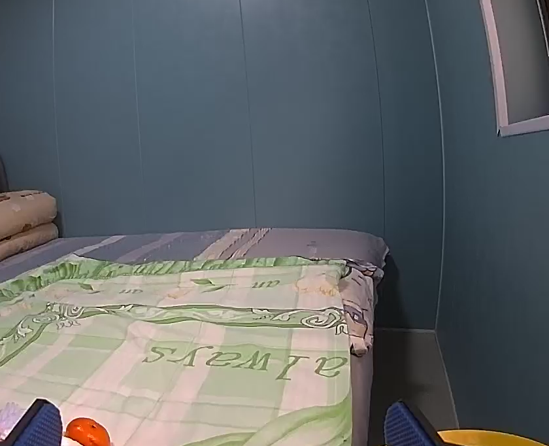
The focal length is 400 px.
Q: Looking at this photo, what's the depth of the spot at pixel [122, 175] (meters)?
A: About 2.04 m from the camera.
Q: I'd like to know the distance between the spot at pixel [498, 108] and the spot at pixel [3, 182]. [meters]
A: The distance is about 2.71 m.
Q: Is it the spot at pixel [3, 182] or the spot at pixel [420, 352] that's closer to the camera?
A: the spot at pixel [420, 352]
